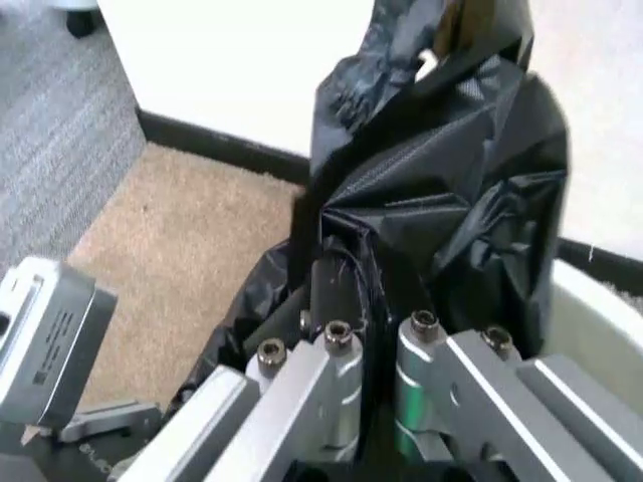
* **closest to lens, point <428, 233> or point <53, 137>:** Point <428, 233>
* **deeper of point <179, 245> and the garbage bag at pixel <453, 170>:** Point <179, 245>
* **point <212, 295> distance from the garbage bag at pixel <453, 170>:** 43.8 centimeters
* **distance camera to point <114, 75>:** 77.4 centimeters
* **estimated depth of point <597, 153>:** 37.5 centimeters
